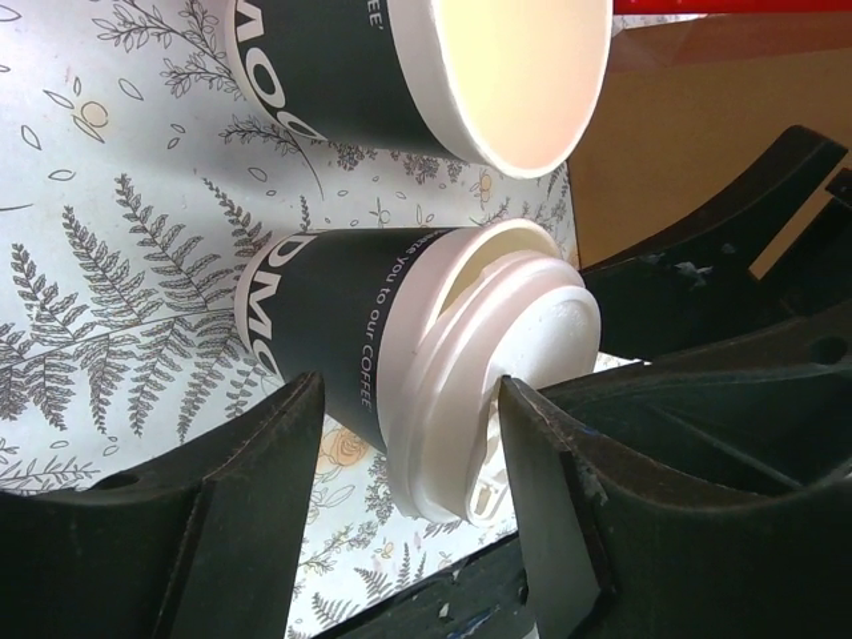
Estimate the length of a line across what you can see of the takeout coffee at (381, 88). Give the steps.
Actual span ≈ 12.3 cm
Edges: (241, 88), (599, 88)
Span in the image = 599 − 241 = 358 px
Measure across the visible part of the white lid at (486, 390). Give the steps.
Actual span ≈ 8.6 cm
Edges: (414, 516), (561, 261)
Span in the image = √((561 − 414)² + (516 − 261)²) = 294 px
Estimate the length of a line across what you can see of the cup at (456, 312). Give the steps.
Actual span ≈ 8.7 cm
Edges: (341, 421), (543, 230)
Span in the image = √((543 − 341)² + (421 − 230)²) = 278 px
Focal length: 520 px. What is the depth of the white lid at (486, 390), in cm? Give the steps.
Distance from the camera = focal length × actual span / span in the image = 520 × 8.6 / 294 = 15.2 cm
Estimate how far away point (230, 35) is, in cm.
17.8
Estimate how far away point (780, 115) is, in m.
0.286
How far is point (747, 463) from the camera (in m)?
0.155
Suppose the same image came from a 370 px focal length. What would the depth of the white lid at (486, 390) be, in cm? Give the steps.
Distance from the camera = focal length × actual span / span in the image = 370 × 8.6 / 294 = 10.8 cm
